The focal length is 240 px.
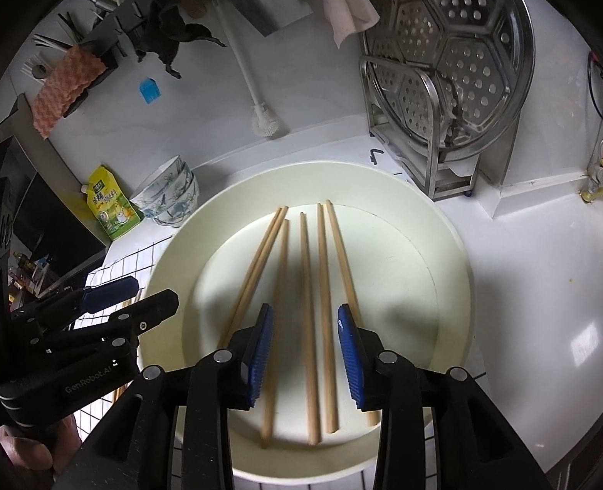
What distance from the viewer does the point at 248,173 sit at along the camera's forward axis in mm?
441

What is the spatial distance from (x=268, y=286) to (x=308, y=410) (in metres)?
0.126

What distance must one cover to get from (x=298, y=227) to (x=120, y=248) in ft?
1.506

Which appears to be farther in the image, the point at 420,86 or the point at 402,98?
the point at 402,98

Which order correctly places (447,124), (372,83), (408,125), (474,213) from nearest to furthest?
1. (447,124)
2. (474,213)
3. (408,125)
4. (372,83)

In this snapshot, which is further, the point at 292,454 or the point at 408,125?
the point at 408,125

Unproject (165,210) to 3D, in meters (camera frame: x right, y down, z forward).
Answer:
(-0.220, -0.059, 0.338)

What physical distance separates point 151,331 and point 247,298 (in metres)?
0.107

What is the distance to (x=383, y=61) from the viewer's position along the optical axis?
0.225m

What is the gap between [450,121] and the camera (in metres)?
0.185

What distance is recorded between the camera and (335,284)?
0.714ft

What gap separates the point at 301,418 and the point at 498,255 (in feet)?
0.875

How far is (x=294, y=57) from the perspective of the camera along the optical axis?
0.305 meters

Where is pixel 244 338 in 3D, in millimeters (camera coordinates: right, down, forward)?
(-23, 38, 89)

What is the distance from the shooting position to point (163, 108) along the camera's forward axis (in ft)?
1.089

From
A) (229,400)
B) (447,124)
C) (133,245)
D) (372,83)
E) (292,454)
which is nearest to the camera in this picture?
(229,400)

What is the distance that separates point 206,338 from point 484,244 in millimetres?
328

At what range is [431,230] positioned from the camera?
18.2 cm

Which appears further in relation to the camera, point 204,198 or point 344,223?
point 204,198

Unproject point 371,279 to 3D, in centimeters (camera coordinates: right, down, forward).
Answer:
(6.5, 3.1, 21.2)

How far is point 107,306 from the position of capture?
139 mm

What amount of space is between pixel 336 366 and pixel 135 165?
0.530 metres

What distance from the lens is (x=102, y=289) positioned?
135mm
